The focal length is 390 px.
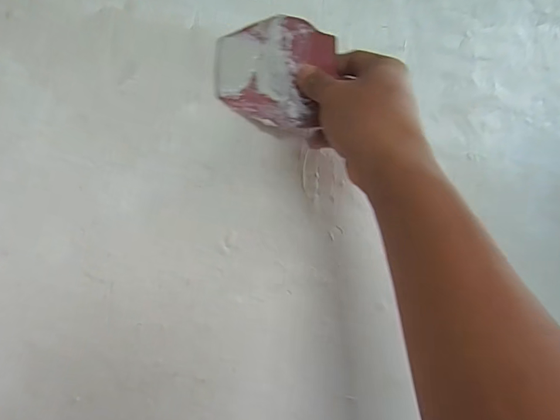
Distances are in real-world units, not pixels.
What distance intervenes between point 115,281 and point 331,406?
0.683 feet

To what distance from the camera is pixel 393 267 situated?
268 mm

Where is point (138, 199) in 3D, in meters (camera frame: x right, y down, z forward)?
(-0.112, -0.008, 0.293)

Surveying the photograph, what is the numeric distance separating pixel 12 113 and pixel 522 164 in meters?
0.489

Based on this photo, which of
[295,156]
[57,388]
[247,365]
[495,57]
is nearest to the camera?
[57,388]

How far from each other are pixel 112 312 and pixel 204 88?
0.197 meters

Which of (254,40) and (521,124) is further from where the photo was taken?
(521,124)

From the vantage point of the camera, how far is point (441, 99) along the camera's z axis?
42.6cm

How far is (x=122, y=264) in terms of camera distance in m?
0.283

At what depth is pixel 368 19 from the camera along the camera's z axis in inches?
15.88

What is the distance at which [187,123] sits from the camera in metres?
0.318

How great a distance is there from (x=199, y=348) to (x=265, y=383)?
0.205ft

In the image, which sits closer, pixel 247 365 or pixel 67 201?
pixel 67 201

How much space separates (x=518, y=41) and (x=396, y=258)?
363 mm

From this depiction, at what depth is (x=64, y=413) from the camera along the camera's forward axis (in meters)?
0.255

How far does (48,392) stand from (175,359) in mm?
89

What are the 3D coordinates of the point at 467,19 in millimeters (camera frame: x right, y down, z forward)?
(198, -206, 455)

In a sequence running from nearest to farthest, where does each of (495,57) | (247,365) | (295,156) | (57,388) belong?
(57,388), (247,365), (295,156), (495,57)

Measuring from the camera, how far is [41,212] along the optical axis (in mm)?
261

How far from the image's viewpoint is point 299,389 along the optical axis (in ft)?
1.080

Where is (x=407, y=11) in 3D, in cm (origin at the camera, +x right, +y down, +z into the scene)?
(12.8, -20.5, 42.5)

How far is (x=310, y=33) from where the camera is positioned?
1.142ft

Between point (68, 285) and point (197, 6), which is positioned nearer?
point (68, 285)
